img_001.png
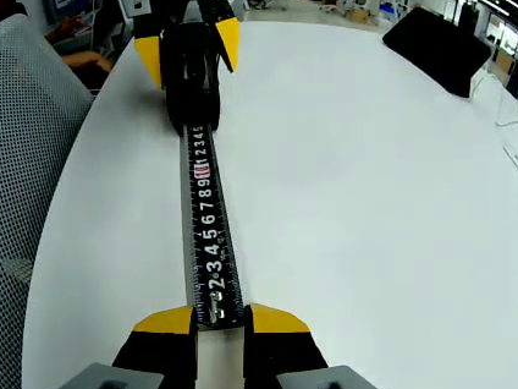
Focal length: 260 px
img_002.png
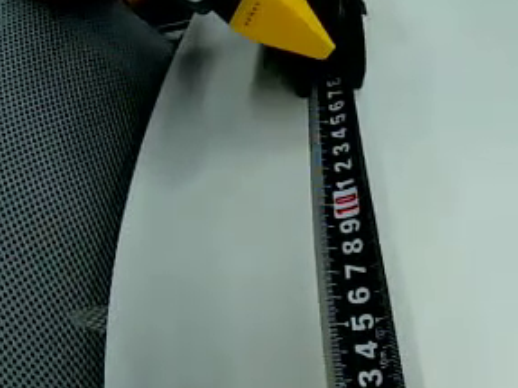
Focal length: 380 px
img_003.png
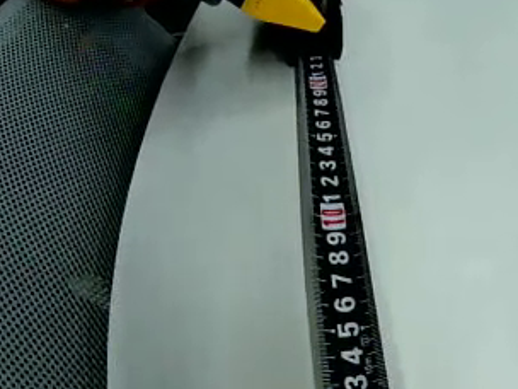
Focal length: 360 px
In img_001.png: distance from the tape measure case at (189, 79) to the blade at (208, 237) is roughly 13 centimeters
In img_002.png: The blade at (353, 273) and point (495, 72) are 15 centimeters apart.
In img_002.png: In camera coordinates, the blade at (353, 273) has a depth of 13 centimeters.
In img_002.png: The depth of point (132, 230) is 21 centimeters.
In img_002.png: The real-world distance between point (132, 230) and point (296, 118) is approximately 11 centimeters.
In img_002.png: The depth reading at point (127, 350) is 17 centimeters.
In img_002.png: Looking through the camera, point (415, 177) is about 16 centimeters away.
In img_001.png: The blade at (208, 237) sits 14 centimeters from the camera.
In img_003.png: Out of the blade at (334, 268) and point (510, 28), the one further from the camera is point (510, 28).
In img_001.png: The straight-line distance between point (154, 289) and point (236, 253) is 5 centimeters.
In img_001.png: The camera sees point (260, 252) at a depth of 16 centimeters.
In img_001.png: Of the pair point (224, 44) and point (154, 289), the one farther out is point (224, 44).
